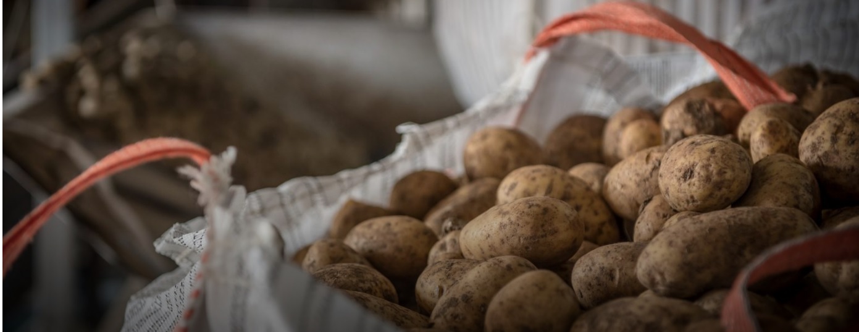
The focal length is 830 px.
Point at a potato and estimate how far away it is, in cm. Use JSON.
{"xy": [715, 248], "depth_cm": 54.4}
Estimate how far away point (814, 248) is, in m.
0.464
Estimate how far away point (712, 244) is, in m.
0.546
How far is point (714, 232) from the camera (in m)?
0.554
